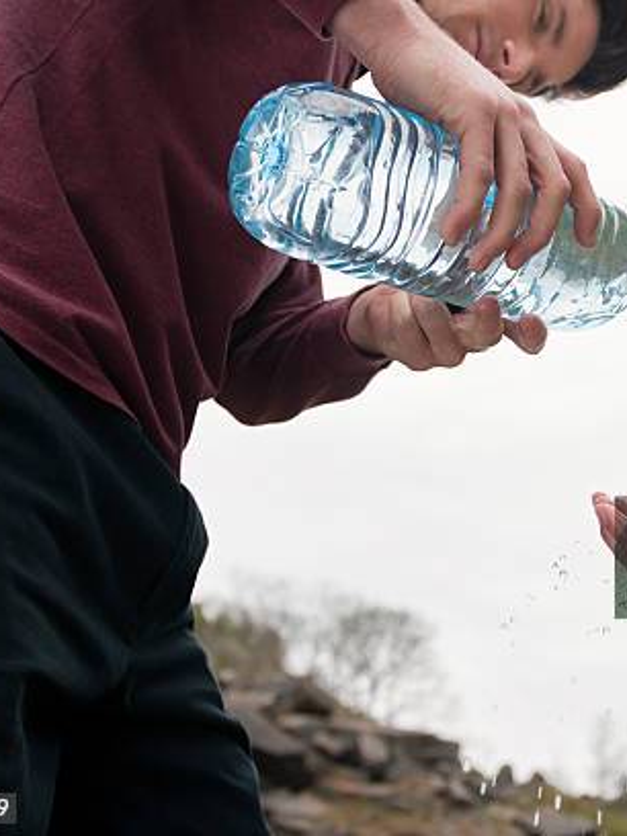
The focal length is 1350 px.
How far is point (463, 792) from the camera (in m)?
4.30
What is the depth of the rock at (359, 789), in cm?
409.8
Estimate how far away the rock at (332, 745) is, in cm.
417.2
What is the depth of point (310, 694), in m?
4.44
